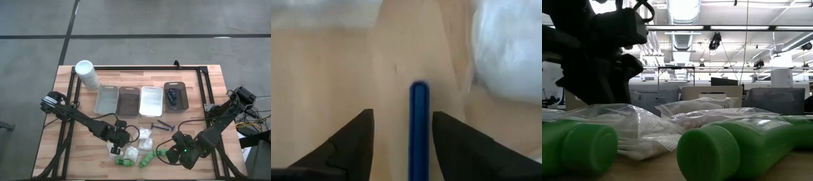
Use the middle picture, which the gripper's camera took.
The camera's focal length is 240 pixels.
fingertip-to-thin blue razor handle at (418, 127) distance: 18 millimeters
